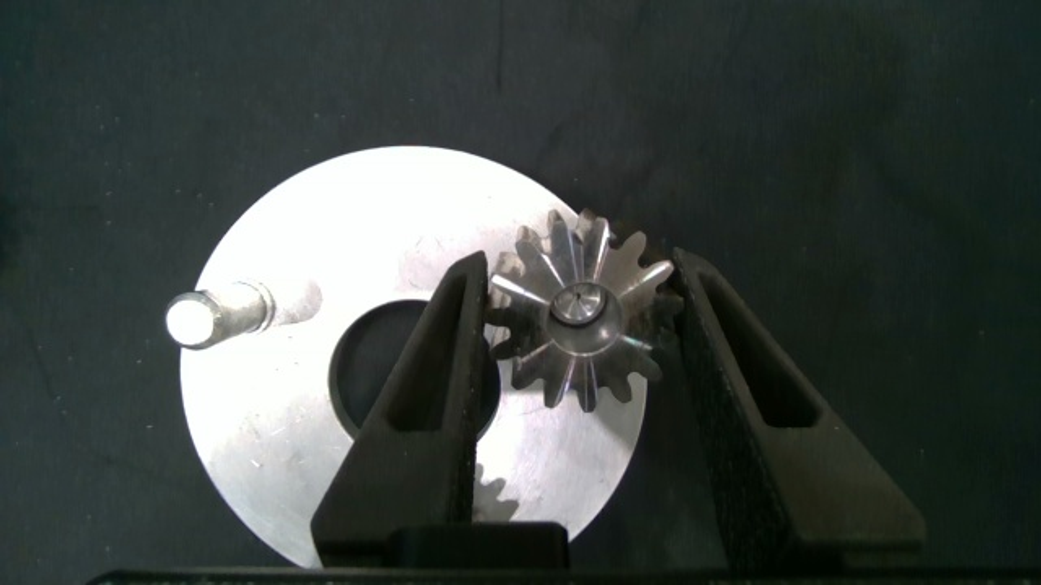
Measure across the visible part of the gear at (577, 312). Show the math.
Actual size ≈ 3.8 cm
Endpoints: (569, 388), (588, 212)
Apparent size = √((588 − 569)² + (388 − 212)²) = 177 px
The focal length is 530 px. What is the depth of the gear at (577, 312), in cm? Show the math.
Depth = focal length × actual size / apparent size = 530 × 3.8 / 177 = 11.4 cm
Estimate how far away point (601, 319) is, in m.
0.108
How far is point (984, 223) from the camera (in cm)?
16.0
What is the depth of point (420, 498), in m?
0.066
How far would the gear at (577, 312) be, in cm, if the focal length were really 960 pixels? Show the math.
Depth = focal length × actual size / apparent size = 960 × 3.8 / 177 = 20.6 cm
